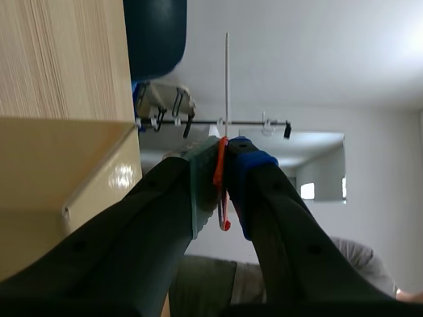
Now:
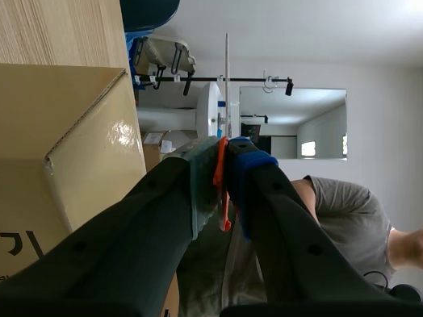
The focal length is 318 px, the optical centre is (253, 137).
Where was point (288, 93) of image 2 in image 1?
[287, 136]
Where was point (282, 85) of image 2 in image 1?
[281, 129]
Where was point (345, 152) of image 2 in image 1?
[344, 195]
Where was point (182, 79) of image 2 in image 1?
[182, 122]
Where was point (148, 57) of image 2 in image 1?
[149, 101]
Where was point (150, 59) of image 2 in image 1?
[152, 102]
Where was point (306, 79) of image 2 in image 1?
[304, 122]
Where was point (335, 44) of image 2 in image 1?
[331, 89]
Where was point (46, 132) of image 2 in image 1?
[64, 184]
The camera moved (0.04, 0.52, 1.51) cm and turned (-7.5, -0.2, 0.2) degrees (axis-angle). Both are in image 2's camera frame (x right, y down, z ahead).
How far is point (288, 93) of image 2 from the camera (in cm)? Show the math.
Same point in image 1: (287, 136)
Lens distortion: small
With the camera's turn undone = (287, 136) rotated by (7.5, 0.2, -0.2) degrees = (288, 94)
Parallax in y = 94 − 93 = 1 px, too small to triangulate
Depth ≈ 190.8 cm
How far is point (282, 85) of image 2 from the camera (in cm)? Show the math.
Same point in image 1: (281, 129)
Lens distortion: small
With the camera's turn undone = (281, 129) rotated by (7.5, 0.2, -0.2) degrees = (282, 87)
Parallax in y = 87 − 85 = 2 px, too small to triangulate
Depth ≈ 208.8 cm
